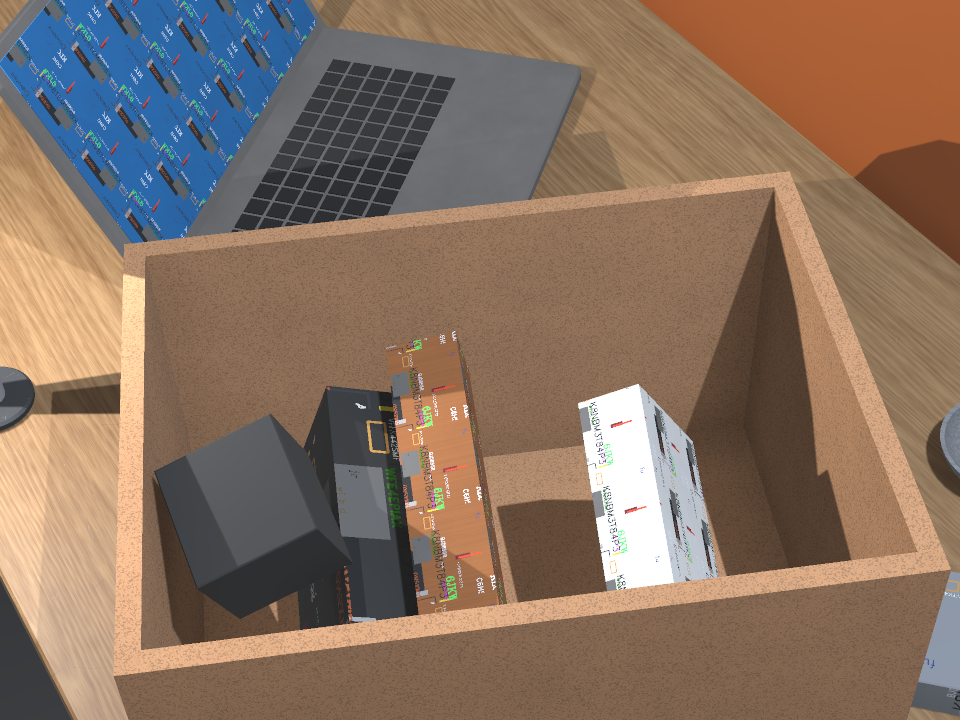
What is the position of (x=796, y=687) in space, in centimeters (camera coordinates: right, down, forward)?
(16.3, 16.9, 85.7)

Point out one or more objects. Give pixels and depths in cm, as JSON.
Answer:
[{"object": "laptop", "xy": [269, 115], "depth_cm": 139.2}]

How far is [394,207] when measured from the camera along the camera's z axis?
1.307 metres

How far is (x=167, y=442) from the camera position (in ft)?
3.185

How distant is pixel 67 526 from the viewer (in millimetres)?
1112

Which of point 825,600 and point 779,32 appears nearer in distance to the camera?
point 825,600

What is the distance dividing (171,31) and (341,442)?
0.477m

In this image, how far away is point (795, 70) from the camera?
134.4 centimetres

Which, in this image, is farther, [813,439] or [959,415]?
[959,415]

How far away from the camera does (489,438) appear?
112.5 centimetres

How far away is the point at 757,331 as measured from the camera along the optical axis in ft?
3.539

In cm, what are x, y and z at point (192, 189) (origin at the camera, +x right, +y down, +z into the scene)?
(-22.4, -13.3, 129.3)

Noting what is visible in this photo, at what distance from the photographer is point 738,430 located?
45.22 inches

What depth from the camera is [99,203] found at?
3.944 ft

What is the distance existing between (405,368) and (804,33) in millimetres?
521

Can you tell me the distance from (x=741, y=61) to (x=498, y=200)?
0.859 feet

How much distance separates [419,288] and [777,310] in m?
0.220

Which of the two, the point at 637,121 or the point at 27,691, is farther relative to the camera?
the point at 27,691
